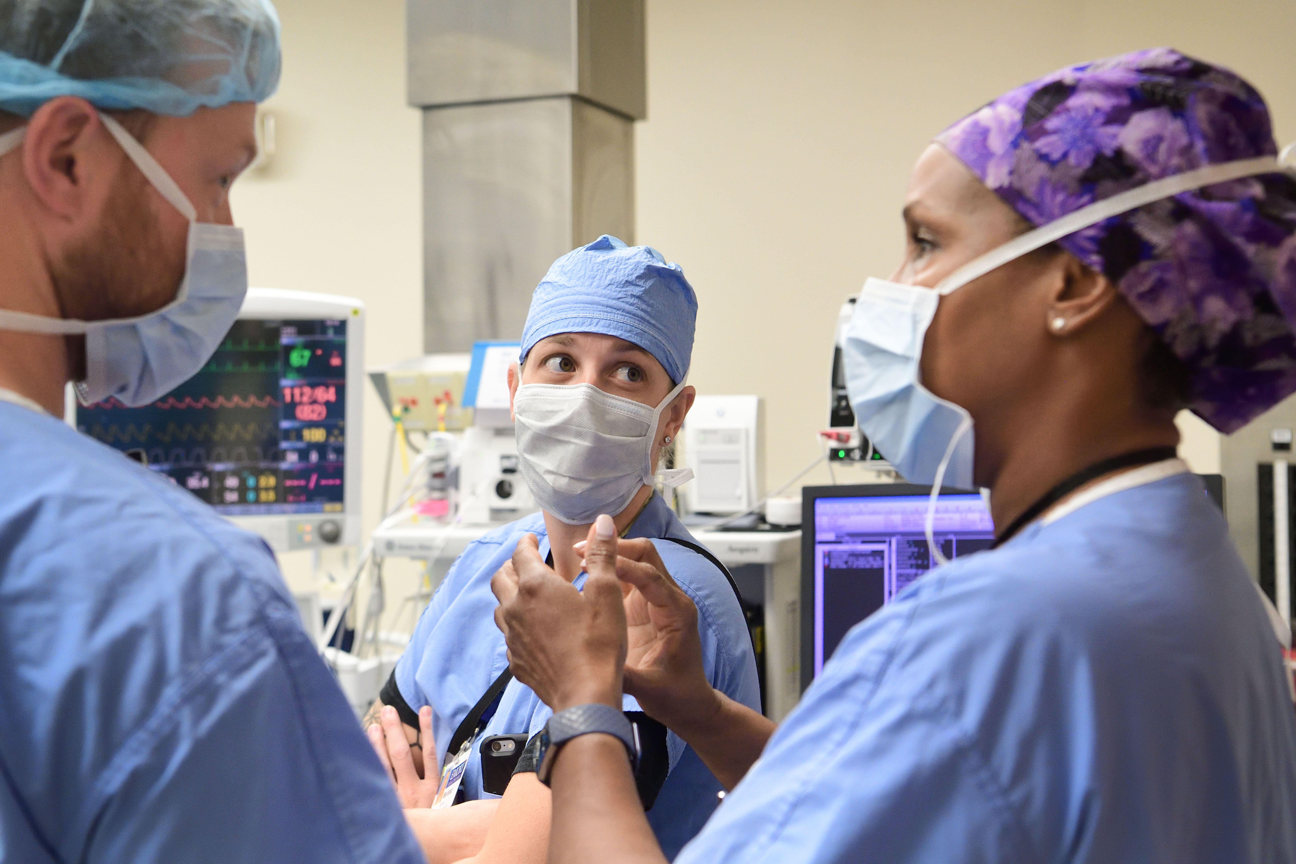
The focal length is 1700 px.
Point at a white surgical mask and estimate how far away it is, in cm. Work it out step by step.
Position in the image: (587, 448)
Endpoints: (517, 428), (690, 477)
Span in pixels = sqrt((690 - 517)^2 + (477 - 428)^2) = 180 px
Real span: about 15.3 cm
Distance from the camera = focal length * real span / span in pixels = 1700 * 15.3 / 180 = 144.5 cm
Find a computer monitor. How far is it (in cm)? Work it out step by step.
Position in the image: (261, 423)
Endpoints: (149, 467), (362, 381)
Span in pixels = sqrt((362 - 149)^2 + (467 - 381)^2) = 230 px
Real span: about 33.4 cm
Distance from the camera = focal length * real span / span in pixels = 1700 * 33.4 / 230 = 246.9 cm
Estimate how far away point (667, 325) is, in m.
1.460
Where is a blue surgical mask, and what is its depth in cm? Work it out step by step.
Position in the image: (905, 328)
Endpoints: (862, 429), (1270, 157)
Span in pixels = sqrt((1270 - 862)^2 + (429 - 157)^2) = 490 px
Real span: about 32.5 cm
Distance from the camera = focal length * real span / span in pixels = 1700 * 32.5 / 490 = 112.8 cm
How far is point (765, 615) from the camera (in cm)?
227.1
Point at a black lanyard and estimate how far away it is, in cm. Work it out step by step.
Position in the image: (1080, 482)
Endpoints: (990, 545), (1172, 447)
Span in pixels = sqrt((1172 - 990)^2 + (545 - 447)^2) = 207 px
Real span: about 12.8 cm
Distance from the camera = focal length * real span / span in pixels = 1700 * 12.8 / 207 = 105.1 cm
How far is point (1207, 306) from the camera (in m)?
1.031
